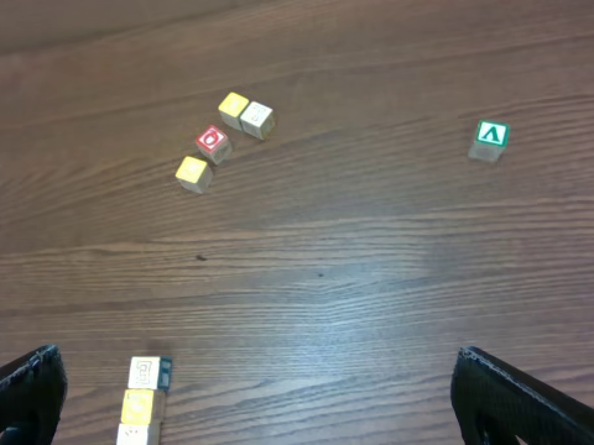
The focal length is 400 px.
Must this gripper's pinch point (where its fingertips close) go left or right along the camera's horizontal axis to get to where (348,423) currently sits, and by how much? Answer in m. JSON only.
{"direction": "right", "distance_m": 0.056}

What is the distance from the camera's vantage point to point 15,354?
0.43m

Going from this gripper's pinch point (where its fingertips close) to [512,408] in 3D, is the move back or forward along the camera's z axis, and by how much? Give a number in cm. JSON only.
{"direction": "back", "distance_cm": 1.7}

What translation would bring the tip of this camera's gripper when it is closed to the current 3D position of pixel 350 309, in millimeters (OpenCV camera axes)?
(63, 53, 317)

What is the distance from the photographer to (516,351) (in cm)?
38.2

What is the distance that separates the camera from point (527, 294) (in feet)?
1.31

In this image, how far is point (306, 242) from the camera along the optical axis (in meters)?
0.44

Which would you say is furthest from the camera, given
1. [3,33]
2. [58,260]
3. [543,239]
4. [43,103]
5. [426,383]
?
[3,33]

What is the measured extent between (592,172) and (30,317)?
0.64 meters

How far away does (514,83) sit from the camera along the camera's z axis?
49.1 centimetres

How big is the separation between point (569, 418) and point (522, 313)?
0.37m

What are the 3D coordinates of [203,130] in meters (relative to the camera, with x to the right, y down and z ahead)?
(-0.124, -0.122, 0.520)

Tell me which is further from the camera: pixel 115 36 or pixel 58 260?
pixel 115 36

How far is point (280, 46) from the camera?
1.841ft

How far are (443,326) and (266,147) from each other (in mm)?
280

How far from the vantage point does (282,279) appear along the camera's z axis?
0.43 metres

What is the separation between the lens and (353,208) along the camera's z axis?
1.488 ft

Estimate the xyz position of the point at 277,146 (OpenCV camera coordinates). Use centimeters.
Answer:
(-2.5, -9.4, 49.7)

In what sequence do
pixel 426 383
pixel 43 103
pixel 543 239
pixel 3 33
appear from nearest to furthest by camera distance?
pixel 426 383, pixel 543 239, pixel 43 103, pixel 3 33

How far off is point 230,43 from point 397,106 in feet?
0.85

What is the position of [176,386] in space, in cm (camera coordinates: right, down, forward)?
(-12.4, 16.8, 40.0)

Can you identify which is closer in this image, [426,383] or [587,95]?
[426,383]

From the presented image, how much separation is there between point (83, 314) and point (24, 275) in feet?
0.35

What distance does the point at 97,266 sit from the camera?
462mm

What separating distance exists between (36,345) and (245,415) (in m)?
0.26

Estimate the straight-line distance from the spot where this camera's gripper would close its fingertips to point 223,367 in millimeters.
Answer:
335
